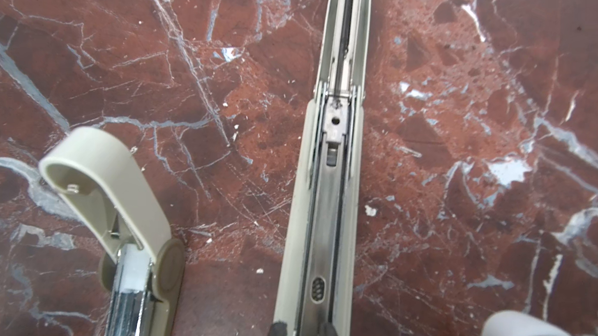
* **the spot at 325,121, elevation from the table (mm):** 27
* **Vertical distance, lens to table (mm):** 149
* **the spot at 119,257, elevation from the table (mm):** 22
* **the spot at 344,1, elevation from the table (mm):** 26
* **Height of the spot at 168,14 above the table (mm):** 0
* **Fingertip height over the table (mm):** 45
